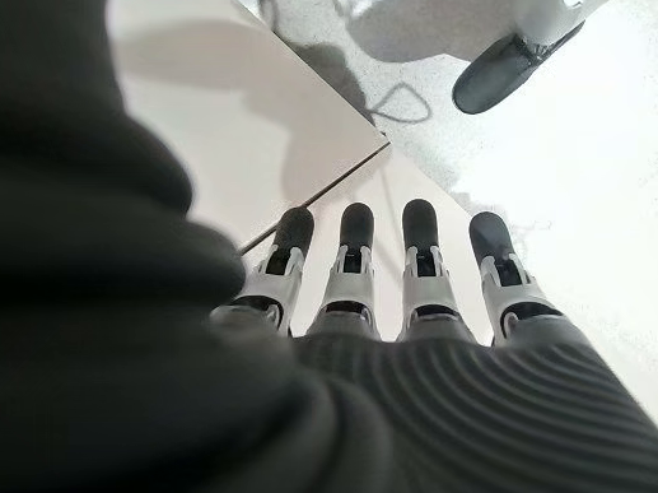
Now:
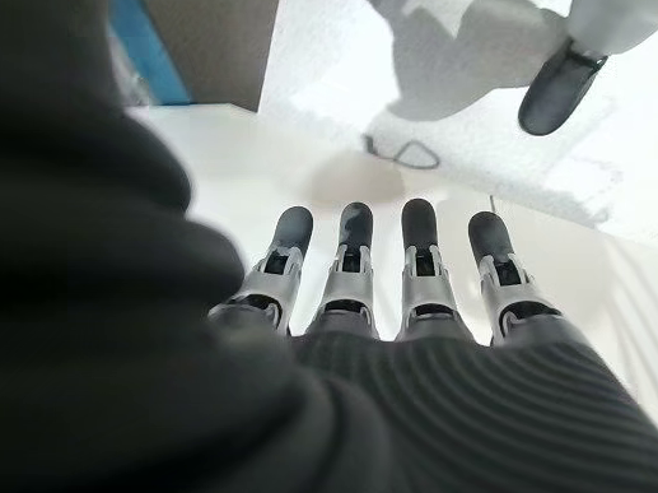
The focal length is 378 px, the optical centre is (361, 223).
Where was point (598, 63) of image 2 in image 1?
[535, 56]
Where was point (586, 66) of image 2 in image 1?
[524, 57]
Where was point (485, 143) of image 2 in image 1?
[413, 99]
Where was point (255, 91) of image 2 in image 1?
out of view
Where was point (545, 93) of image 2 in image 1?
[483, 74]
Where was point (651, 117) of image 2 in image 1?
[560, 137]
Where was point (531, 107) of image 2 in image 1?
[466, 85]
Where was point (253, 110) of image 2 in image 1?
out of view
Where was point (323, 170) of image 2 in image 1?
[227, 35]
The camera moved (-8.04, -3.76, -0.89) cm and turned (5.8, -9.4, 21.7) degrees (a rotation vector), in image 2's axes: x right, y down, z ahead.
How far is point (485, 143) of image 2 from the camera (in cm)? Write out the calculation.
In image 1: (413, 99)
Lens distortion: small
With the camera's turn undone = (413, 99) rotated by (-5.8, 9.4, -21.7) degrees = (431, 115)
Disparity in x = 431 - 485 = -54 px
Pixels from centre = 431 - 361 = 70 px
Depth = (focal length * move right - pixels from centre * move ahead) / disparity = (378 * (-8.04) - 70 * (-0.89)) / (-54) = (-3039.12 - (-62.3)) / (-54) = -2976.82 / (-54) = 55.1 cm
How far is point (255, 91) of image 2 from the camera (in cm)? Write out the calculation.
In image 1: out of view, so can't triangulate
Depth: about 60.6 cm
